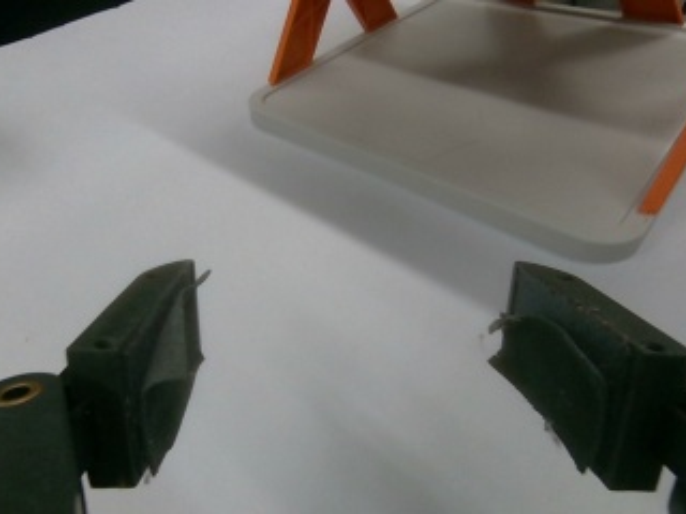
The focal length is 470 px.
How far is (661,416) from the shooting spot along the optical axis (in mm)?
69

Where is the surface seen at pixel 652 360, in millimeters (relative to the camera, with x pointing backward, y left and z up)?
(-67, -42, -14)

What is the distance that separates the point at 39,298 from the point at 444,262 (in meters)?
0.192

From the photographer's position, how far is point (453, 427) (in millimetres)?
162

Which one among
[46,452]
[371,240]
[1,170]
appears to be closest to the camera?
[46,452]

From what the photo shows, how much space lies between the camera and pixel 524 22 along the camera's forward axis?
37.5 centimetres

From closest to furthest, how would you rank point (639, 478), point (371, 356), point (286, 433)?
1. point (639, 478)
2. point (286, 433)
3. point (371, 356)

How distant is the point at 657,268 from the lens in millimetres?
206

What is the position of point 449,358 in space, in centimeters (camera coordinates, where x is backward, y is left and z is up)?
(-18.0, -4.0, -3.9)

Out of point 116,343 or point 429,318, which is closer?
point 116,343

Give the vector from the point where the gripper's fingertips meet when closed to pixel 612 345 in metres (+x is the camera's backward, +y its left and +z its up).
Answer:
(0.041, -0.039, -0.007)

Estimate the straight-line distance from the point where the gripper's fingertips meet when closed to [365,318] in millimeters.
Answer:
84

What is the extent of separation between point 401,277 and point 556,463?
9.0 centimetres

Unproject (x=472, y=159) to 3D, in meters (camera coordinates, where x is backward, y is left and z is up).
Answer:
(-0.253, -0.068, 0.052)

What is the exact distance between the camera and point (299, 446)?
15.9 cm

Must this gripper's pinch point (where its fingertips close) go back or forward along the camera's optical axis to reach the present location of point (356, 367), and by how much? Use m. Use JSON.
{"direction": "forward", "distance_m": 0.066}

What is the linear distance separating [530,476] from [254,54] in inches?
14.44

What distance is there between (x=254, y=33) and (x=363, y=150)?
0.240 meters

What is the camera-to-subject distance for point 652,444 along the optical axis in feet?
0.230

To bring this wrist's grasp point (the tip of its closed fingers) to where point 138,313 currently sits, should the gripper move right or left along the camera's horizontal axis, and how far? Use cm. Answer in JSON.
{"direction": "left", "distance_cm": 3.3}

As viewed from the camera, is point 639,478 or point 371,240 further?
point 371,240

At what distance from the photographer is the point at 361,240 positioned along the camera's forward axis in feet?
0.739

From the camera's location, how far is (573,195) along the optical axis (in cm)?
22.8

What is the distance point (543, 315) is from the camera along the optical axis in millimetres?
87

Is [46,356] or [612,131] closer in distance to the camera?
[46,356]

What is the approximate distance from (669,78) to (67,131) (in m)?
0.402

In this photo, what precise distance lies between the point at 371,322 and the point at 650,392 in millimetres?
128
